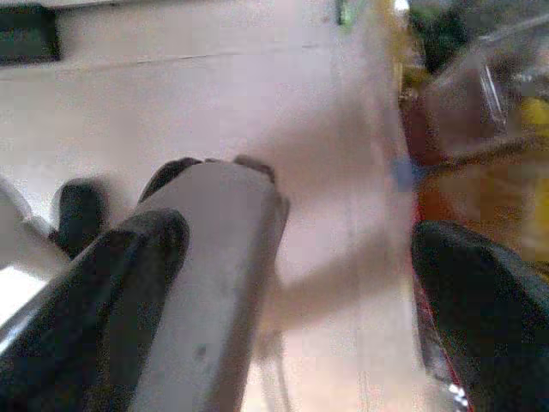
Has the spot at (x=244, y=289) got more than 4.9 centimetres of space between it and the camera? yep
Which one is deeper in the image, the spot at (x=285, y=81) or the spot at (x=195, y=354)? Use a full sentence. Of the spot at (x=195, y=354) and the spot at (x=285, y=81), the one farther from the camera is the spot at (x=285, y=81).
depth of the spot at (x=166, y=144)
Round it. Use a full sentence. Relative to the camera, the spot at (x=166, y=144) sits at a depth of 54 centimetres.
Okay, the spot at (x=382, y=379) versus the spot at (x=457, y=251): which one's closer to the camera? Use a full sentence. Comparing how far the spot at (x=382, y=379) and the spot at (x=457, y=251) are from the camera, the nearer is the spot at (x=457, y=251).
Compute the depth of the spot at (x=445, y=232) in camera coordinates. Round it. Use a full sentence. The spot at (x=445, y=232) has a depth from the camera of 9 centimetres.
